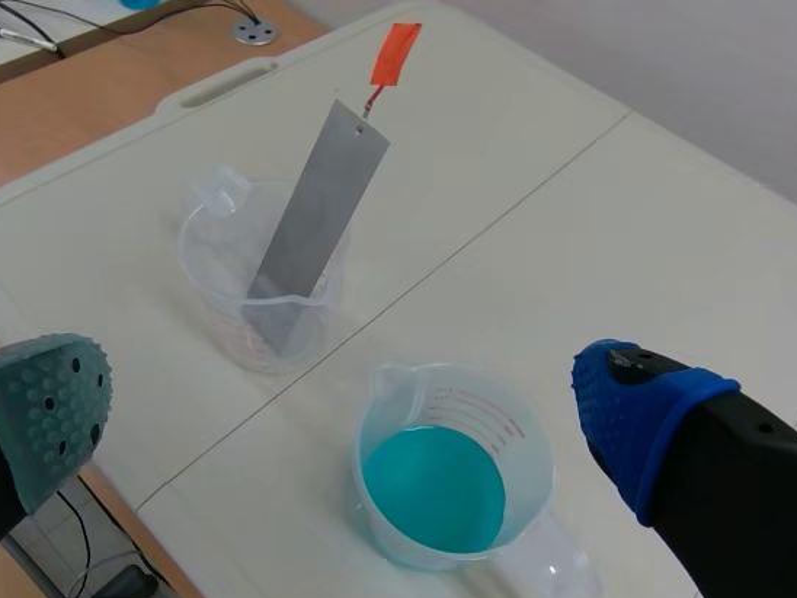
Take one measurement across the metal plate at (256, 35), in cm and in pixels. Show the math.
Actual size ≈ 7.1 cm
Opposite edges: (233, 29), (276, 35)
Size in pixels = √((276 - 233)² + (35 - 29)²) = 43 px
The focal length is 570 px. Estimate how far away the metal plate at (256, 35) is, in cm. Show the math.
Depth = focal length · actual size / size in pixels = 570 · 7.1 / 43 = 94.1 cm
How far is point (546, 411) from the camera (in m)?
0.371
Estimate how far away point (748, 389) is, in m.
0.394
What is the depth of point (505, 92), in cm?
54.1
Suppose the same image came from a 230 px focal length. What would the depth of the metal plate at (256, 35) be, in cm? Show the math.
Depth = focal length · actual size / size in pixels = 230 · 7.1 / 43 = 38.0 cm
